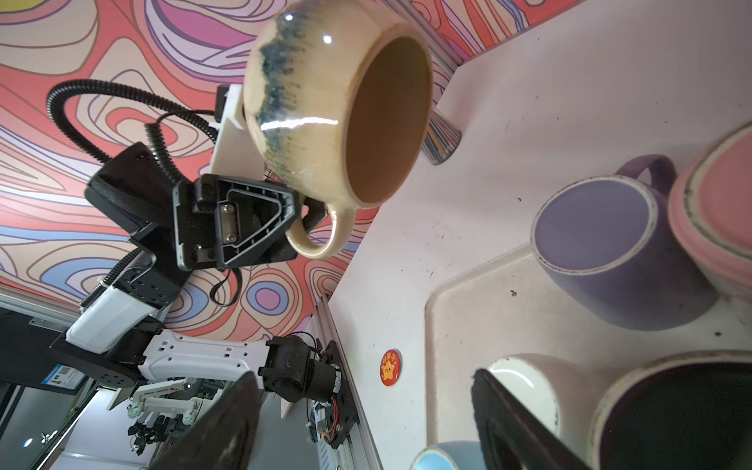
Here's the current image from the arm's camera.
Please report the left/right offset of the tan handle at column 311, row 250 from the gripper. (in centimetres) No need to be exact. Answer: Roughly 3 centimetres left for the tan handle at column 311, row 250.
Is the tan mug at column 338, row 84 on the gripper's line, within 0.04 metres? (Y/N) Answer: N.
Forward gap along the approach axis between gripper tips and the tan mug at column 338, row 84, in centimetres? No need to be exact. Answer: 7 centimetres.
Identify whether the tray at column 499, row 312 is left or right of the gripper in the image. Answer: Hmm, right.
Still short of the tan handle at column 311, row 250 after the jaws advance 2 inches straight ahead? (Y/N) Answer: Y.
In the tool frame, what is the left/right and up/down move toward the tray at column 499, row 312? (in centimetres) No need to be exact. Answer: The in-plane displacement from the gripper axis to the tray at column 499, row 312 amounts to 16 centimetres right and 12 centimetres down.
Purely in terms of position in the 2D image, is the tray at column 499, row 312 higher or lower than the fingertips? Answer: The tray at column 499, row 312 is higher in the 2D image.
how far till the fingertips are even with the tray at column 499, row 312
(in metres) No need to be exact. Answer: That'd be 0.17 metres.
